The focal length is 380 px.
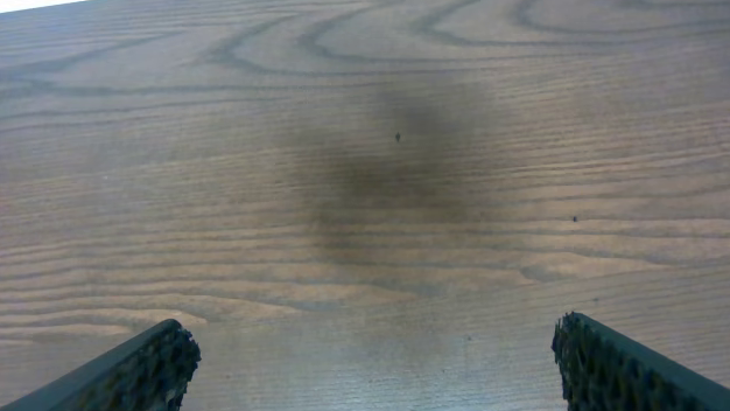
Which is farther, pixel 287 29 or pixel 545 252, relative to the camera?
pixel 287 29

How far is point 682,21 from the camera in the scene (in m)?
0.338

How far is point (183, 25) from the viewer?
38.6cm

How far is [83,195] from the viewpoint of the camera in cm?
33.1

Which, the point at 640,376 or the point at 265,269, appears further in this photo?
the point at 265,269

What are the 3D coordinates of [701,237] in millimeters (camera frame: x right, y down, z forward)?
(251, 24, 275)

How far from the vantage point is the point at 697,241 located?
275 mm

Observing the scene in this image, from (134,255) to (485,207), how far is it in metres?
0.285

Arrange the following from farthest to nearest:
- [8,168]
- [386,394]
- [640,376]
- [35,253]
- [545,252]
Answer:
[8,168] → [35,253] → [545,252] → [386,394] → [640,376]

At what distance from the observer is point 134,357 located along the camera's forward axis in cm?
7.5

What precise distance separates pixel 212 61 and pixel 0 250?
0.242 metres

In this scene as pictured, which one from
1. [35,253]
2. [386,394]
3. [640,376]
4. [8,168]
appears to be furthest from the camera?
[8,168]

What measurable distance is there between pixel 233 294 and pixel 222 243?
0.043 meters

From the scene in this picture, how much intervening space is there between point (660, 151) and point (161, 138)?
1.398ft

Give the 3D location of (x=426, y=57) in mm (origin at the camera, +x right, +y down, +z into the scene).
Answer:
(56, -136, 348)

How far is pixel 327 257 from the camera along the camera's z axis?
0.968ft

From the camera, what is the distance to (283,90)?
13.74 inches

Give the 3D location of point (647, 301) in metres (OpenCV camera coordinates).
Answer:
(0.202, 0.069, 0.264)

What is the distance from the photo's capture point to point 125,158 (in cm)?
34.0

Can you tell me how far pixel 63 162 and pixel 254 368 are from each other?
0.847ft

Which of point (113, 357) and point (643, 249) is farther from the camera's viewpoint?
point (643, 249)

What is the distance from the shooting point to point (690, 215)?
0.281 metres

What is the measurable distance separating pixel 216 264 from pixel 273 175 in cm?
8.5
